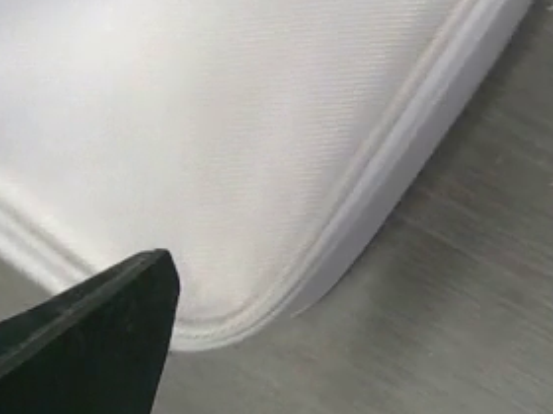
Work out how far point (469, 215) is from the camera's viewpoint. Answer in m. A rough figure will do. 0.31 metres
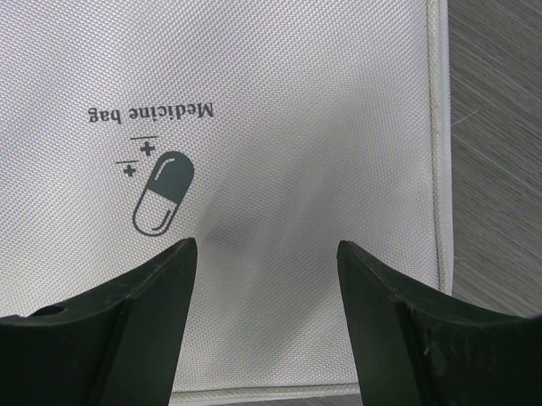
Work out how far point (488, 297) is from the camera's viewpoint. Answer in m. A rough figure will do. 0.26 metres
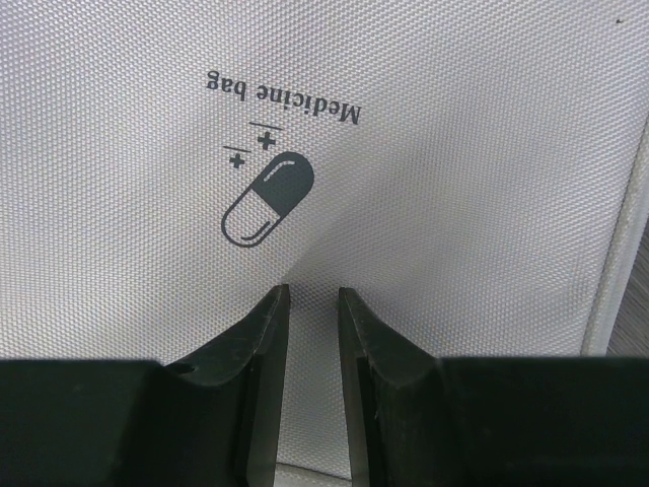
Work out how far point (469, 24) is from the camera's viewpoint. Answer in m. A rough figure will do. 0.13 metres
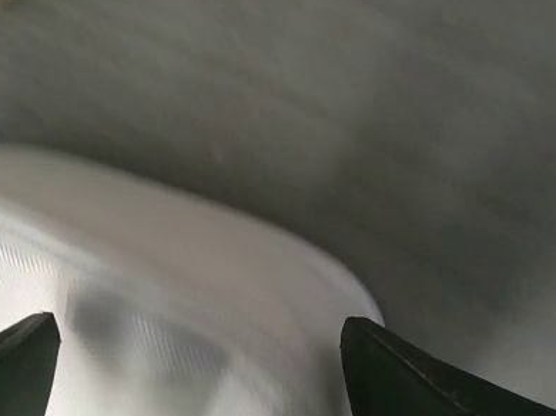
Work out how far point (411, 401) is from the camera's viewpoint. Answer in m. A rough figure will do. 0.10 metres
